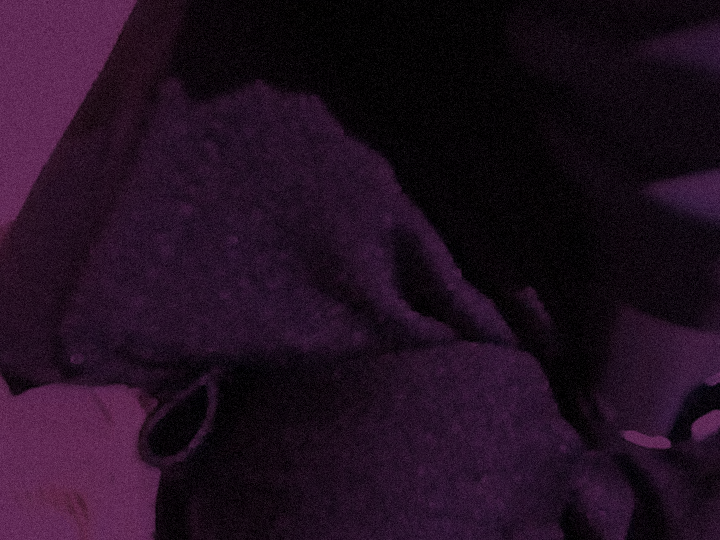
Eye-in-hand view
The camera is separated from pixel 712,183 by 6.4 cm.
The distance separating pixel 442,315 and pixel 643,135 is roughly 3.2 cm.
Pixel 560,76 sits 6.4 cm from the camera.
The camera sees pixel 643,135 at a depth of 6.4 cm.
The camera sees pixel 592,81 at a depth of 6.2 cm.
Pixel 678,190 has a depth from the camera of 6.5 cm.
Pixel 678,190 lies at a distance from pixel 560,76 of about 2.0 cm.
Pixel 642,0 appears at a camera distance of 5.3 cm.
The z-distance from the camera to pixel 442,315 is 6.6 cm.
